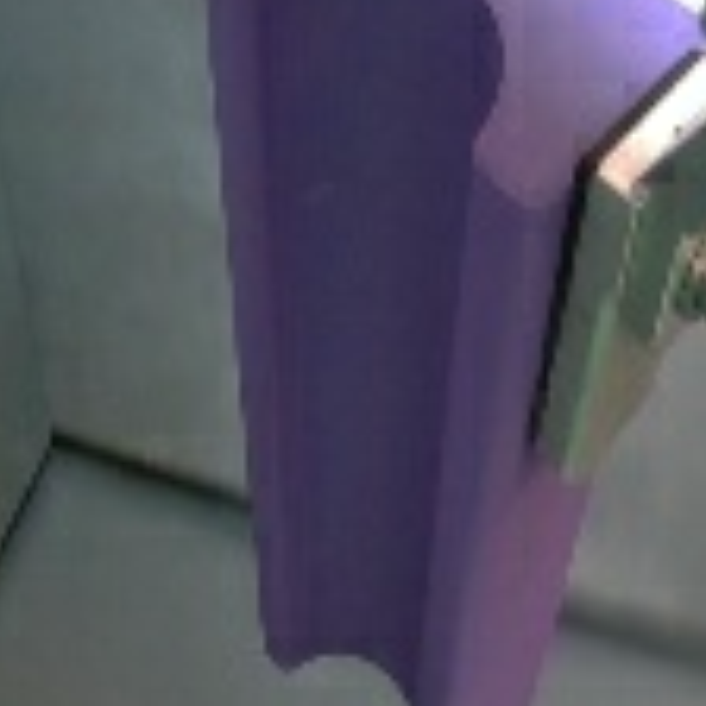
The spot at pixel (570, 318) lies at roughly 11.9 cm from the camera.
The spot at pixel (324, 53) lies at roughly 14.6 cm from the camera.
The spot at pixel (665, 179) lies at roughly 10.2 cm from the camera.
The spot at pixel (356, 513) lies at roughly 21.7 cm from the camera.
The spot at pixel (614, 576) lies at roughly 42.7 cm from the camera.
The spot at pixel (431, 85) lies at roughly 14.4 cm from the camera.
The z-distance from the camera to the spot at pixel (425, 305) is 17.3 cm.
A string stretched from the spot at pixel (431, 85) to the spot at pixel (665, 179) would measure 4.9 cm.
